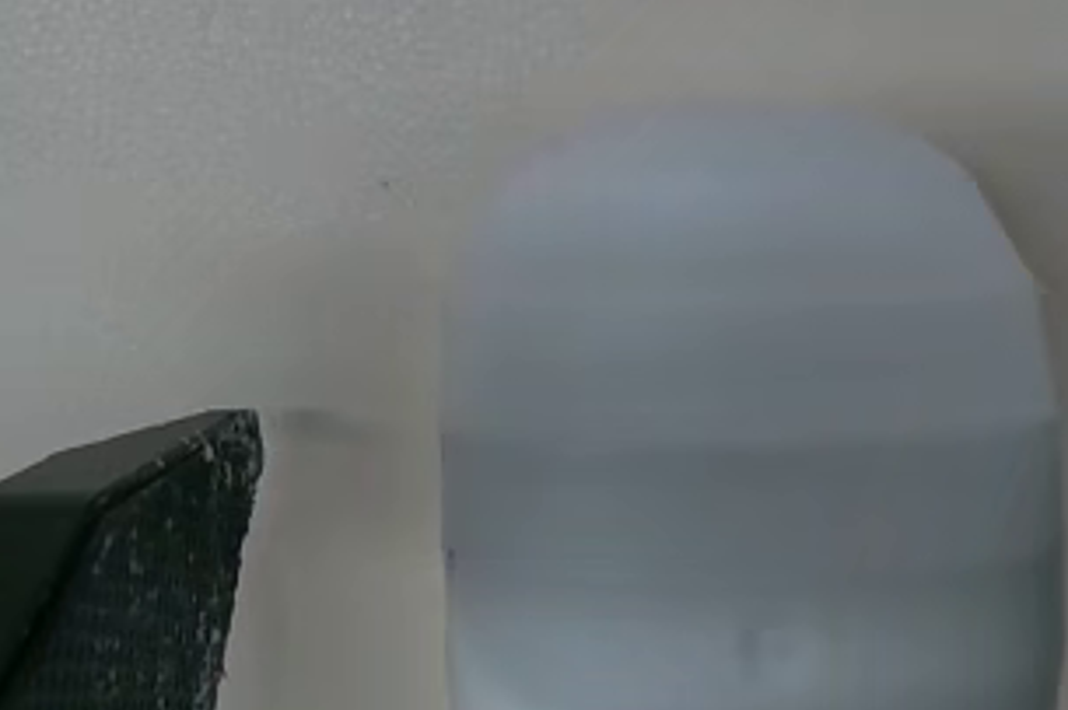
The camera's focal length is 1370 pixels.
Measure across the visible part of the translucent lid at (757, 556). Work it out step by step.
Physical size ≈ 4.3 cm
Opposite edges: (446, 556), (1062, 556)
Size in the image = 1062 − 446 = 616 px
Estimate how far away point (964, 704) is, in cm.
9.0
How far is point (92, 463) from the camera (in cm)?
8.6
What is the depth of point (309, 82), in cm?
12.1
